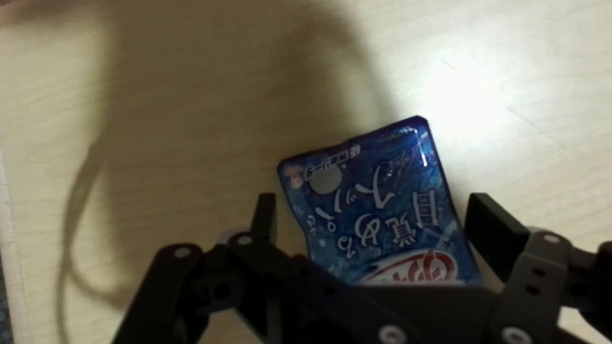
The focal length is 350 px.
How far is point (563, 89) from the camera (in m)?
0.179
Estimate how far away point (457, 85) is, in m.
0.187
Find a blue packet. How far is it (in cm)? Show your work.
Pixel: (366, 188)
Edges: (307, 248), (450, 198)
Apparent span = √((450 − 307)² + (248 − 198)²) = 151 px
Physical span ≈ 7.8 cm
Distance from the camera = focal length × physical span / apparent span = 350 × 7.8 / 151 = 18.1 cm
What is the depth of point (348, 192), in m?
0.186
